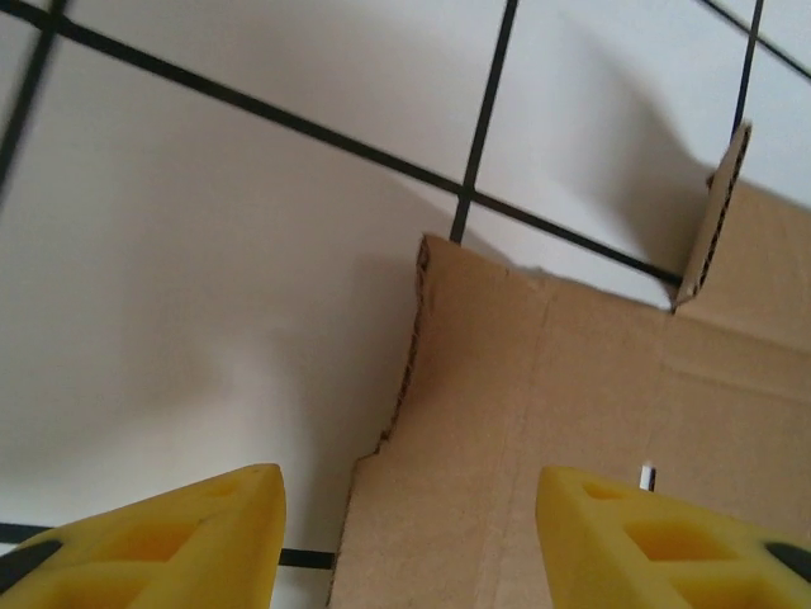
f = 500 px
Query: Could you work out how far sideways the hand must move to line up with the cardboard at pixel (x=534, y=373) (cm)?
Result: 3.6 cm right.
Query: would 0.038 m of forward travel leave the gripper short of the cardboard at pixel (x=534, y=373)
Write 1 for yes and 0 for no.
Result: 1
